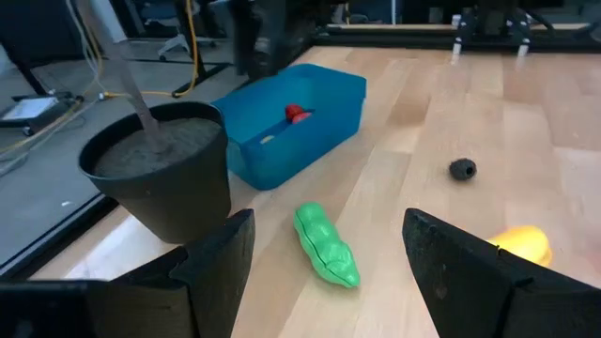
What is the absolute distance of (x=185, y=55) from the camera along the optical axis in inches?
143.74

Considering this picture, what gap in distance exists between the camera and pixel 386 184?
1.044ft

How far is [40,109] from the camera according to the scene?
102.67 inches

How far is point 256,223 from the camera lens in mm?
296

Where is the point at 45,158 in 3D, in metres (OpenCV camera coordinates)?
(-1.854, -0.100, 2.163)

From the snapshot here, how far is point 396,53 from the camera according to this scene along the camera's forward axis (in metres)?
0.617

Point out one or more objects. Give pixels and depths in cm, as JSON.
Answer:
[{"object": "knobbly green pod", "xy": [327, 245], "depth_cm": 23.3}]

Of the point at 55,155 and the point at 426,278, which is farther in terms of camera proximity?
the point at 55,155

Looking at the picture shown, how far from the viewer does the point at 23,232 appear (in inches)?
62.48

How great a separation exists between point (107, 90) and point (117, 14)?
1562 millimetres

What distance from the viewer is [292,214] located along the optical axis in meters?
0.301

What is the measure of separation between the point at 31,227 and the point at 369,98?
196.5 cm

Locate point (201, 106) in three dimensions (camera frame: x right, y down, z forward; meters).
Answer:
(-0.100, -0.064, 0.297)

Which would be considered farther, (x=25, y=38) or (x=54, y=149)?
(x=25, y=38)

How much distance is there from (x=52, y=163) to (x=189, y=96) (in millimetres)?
1108

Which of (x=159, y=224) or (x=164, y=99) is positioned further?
(x=164, y=99)

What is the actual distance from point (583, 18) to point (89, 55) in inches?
180.05

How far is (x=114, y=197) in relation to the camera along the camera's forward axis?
0.768 feet
